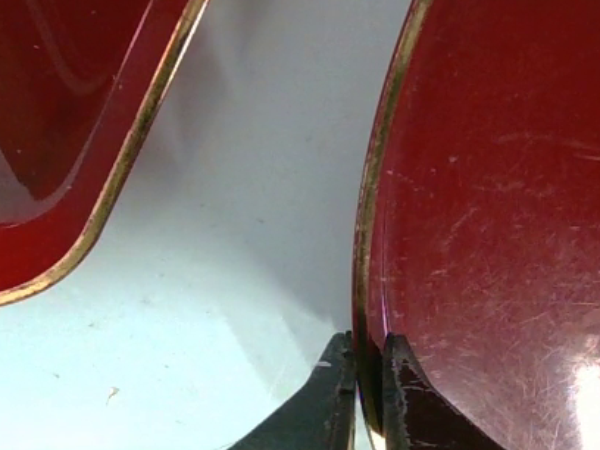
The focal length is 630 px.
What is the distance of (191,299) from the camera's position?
0.485ft

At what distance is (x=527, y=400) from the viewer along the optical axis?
15.6 cm

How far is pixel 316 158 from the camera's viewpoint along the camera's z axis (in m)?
0.136

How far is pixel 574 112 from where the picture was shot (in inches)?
5.11

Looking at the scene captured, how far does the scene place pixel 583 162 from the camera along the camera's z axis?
0.441 feet

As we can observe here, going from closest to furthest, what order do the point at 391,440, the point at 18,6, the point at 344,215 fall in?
the point at 391,440, the point at 18,6, the point at 344,215

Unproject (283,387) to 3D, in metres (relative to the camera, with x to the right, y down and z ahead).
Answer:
(-0.004, 0.041, 0.159)

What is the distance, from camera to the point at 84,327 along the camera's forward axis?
0.149 meters

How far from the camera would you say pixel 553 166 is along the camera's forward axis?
0.134 metres

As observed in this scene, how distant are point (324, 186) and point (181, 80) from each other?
3.6 cm

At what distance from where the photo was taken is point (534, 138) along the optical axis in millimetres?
130

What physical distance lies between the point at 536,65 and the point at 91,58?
8.6cm

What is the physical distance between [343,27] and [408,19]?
13 millimetres

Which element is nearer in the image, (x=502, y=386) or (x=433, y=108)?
(x=433, y=108)

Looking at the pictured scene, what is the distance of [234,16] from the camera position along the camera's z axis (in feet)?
0.408

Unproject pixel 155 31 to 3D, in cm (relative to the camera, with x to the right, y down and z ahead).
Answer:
(-2.5, -3.3, 11.6)

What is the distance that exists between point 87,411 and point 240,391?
0.037 metres

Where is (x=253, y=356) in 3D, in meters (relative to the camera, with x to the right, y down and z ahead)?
(-0.011, 0.032, 0.155)

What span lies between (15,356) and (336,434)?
0.095 m

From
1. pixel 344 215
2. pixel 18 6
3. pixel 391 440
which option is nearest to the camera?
pixel 391 440

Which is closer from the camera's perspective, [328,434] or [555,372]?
[328,434]

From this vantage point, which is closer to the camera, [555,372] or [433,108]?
[433,108]

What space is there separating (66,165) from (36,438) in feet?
0.240
